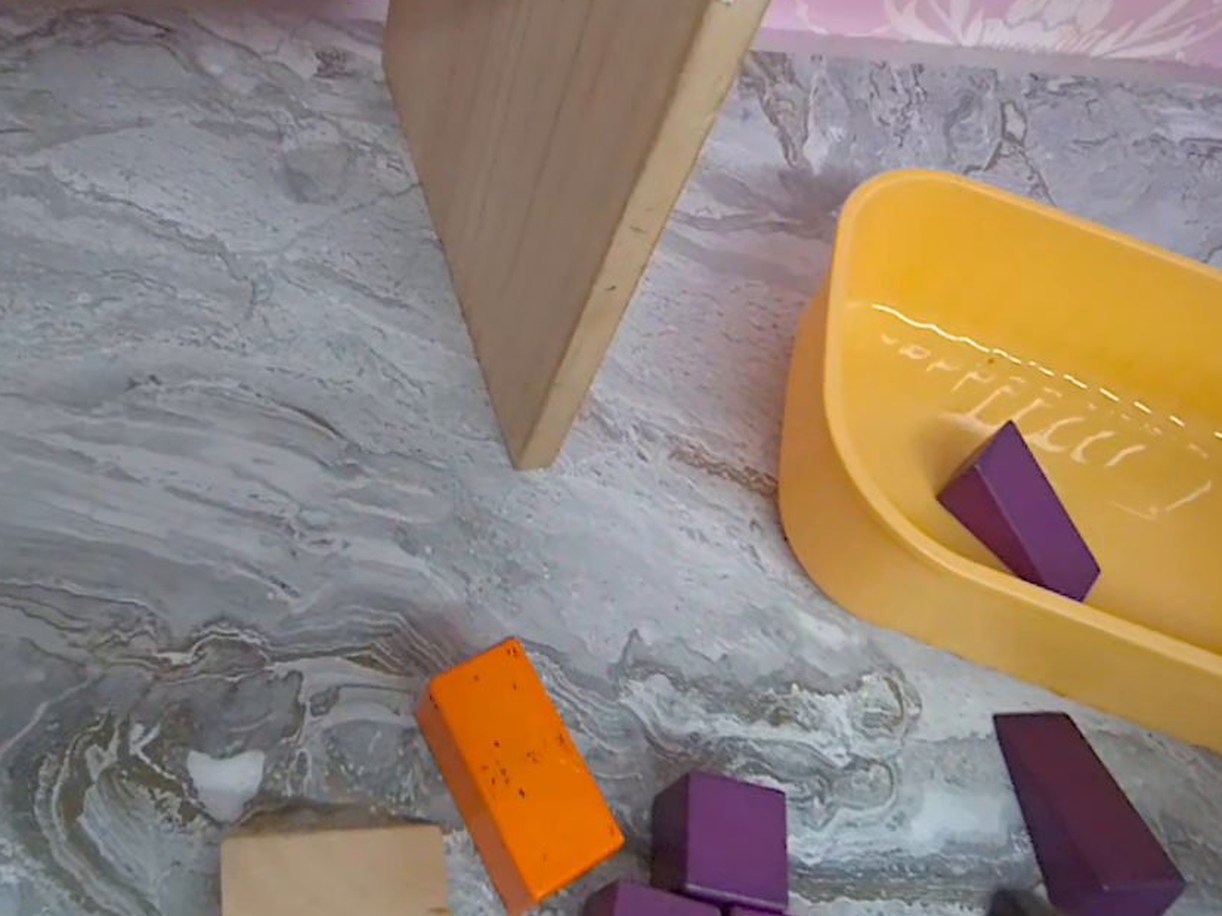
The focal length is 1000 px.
Tell me if the purple bar at (x=723, y=822) is wider than 2 centimeters.
Yes
The orange block width? Use cm.
3.5 centimeters
